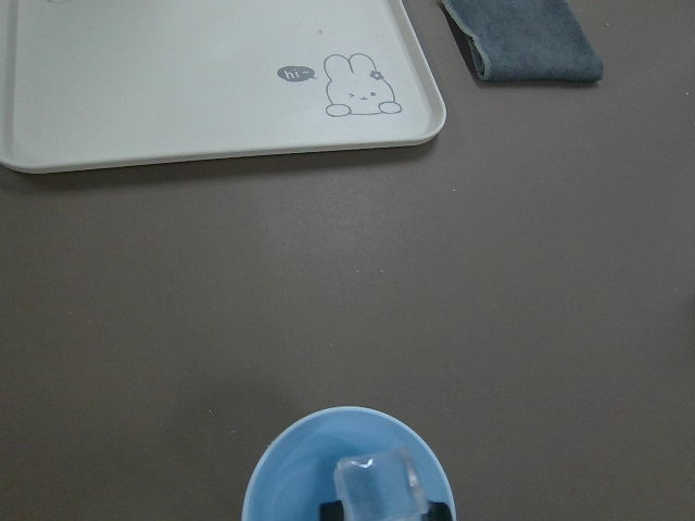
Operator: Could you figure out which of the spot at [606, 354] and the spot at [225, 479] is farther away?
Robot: the spot at [606, 354]
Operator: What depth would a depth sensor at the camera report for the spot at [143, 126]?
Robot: 33.1 cm
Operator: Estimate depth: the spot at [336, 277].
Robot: 31.1 cm
